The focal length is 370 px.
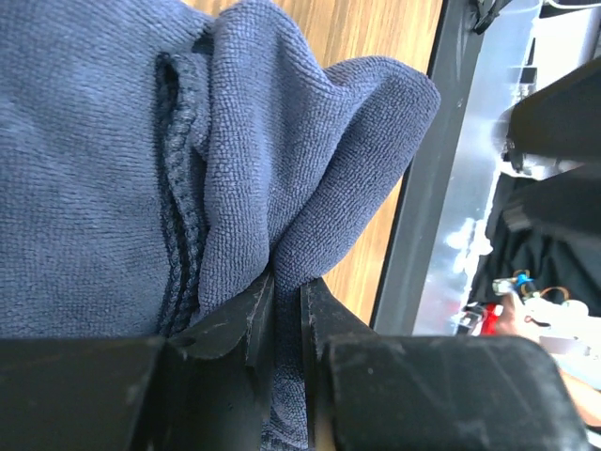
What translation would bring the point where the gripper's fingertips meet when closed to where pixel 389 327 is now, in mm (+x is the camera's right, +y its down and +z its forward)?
(86, 74, 193)

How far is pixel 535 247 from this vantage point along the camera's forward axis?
1247mm

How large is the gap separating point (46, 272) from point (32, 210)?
0.015m

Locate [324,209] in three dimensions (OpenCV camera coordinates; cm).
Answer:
(0.7, -0.7, 12.0)

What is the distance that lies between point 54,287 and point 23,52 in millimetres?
49

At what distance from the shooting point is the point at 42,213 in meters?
0.077

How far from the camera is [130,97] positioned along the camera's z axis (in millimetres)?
86

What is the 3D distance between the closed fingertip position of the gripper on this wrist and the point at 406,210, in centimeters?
18.8

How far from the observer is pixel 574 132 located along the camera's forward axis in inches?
3.32

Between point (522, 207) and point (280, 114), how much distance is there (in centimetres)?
10.5

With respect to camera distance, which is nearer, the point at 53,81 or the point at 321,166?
the point at 53,81

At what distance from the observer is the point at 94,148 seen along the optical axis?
0.082m

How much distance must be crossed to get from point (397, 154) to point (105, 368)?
0.109 m

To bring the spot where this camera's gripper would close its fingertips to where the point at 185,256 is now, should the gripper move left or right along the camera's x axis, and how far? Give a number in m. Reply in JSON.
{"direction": "left", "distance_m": 0.030}

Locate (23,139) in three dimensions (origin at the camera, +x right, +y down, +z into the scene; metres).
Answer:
(-0.055, -0.018, 0.071)

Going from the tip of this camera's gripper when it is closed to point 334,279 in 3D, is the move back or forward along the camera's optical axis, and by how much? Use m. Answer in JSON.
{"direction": "forward", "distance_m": 0.074}

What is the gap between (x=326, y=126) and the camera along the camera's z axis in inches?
4.30

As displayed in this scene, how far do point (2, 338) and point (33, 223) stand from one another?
2.6cm

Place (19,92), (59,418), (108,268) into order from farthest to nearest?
(108,268) > (19,92) > (59,418)

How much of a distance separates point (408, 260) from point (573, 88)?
0.272m

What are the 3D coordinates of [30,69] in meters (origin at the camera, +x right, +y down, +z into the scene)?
(-0.052, -0.031, 0.069)

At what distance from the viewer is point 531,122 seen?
9.0 centimetres

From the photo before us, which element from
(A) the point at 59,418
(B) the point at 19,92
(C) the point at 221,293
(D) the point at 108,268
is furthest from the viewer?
(C) the point at 221,293

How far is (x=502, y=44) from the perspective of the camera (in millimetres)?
484

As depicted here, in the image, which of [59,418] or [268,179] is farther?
[268,179]

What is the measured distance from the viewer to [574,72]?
8.7cm

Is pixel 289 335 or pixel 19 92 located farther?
pixel 289 335
